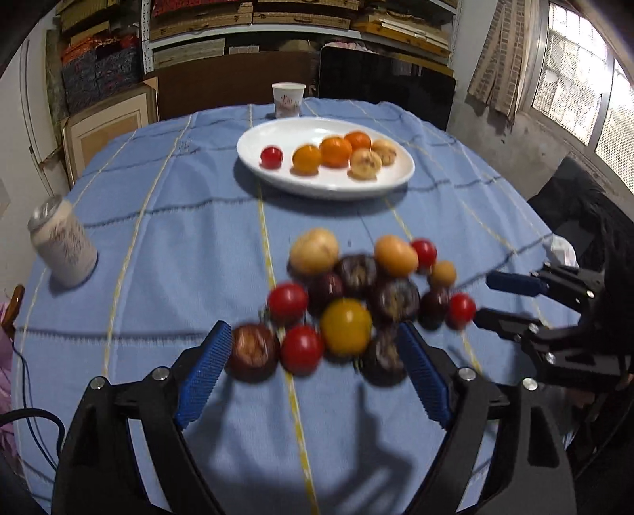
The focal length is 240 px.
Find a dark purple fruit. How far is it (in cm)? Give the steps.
Position in the image: (357, 270)
Edge pixels: (350, 255), (367, 293)
Size in the image = √((367 - 350)² + (293 - 255)²) = 42 px
True size ≈ 3.5 cm
Depth = focal length · true size / size in the image = 240 · 3.5 / 42 = 20.0 cm
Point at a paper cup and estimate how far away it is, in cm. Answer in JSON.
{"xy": [287, 93], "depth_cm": 41.7}
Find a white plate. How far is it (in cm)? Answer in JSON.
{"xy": [289, 133], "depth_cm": 37.7}
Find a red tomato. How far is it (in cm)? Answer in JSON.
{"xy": [302, 346], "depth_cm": 14.7}
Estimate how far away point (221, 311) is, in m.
0.18
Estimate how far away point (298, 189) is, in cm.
25.3
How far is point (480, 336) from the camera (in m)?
0.18
